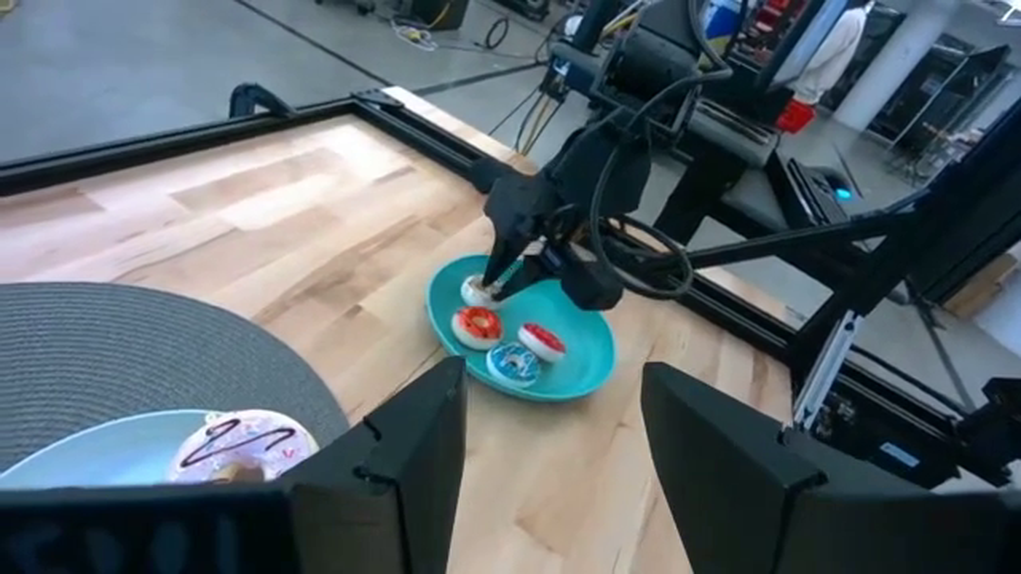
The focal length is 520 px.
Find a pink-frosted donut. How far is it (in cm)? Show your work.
Position in the image: (252, 439)
Opposite edges: (241, 412), (243, 469)
Apparent size = sqrt((243 - 241)^2 + (469 - 412)^2) = 57 px
Actual size ≈ 3.5 cm
Depth = focal length * actual size / apparent size = 520 * 3.5 / 57 = 31.9 cm
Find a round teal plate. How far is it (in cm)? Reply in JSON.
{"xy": [571, 377], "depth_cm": 52.5}
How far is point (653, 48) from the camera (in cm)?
39.3
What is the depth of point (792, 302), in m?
0.795
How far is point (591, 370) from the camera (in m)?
0.539
